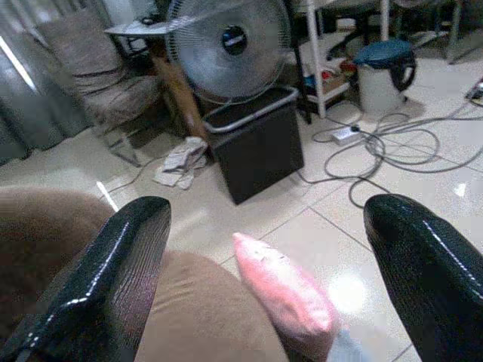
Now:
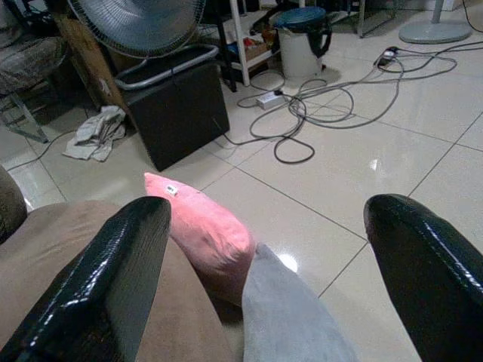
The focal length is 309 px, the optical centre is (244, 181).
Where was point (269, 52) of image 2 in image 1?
[346, 84]
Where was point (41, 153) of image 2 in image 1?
[135, 177]
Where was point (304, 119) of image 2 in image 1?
[382, 159]
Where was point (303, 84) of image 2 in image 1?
[382, 118]
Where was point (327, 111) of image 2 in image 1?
[409, 152]
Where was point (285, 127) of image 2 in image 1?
[361, 167]
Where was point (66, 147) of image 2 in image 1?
[155, 173]
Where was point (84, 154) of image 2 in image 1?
[171, 181]
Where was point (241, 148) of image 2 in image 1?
[315, 187]
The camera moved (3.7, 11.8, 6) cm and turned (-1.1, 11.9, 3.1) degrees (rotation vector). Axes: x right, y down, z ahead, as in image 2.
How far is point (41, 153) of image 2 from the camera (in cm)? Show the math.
In image 1: (135, 177)
Lens distortion: small
With the camera's turn undone = (135, 177) rotated by (1.1, -11.9, -3.1) degrees = (56, 179)
Disparity in y = 179 - 153 = 26 px
Pixels from centre = 179 - 181 = -2 px
Depth = (focal length * move down - pixels from centre * move ahead) / disparity = (309 * 11.8 - (-2) * 6) / 26 = (3646.2 - (-12)) / 26 = 3658.2 / 26 = 140.7 cm
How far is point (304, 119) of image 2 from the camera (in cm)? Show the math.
In image 1: (382, 159)
Lens distortion: small
With the camera's turn undone = (382, 159) rotated by (1.1, -11.9, -3.1) degrees = (309, 149)
Disparity in y = 149 - 119 = 30 px
Pixels from centre = 149 - 181 = -32 px
Depth = (focal length * move down - pixels from centre * move ahead) / disparity = (309 * 11.8 - (-32) * 6) / 30 = (3646.2 - (-192)) / 30 = 3838.2 / 30 = 127.9 cm
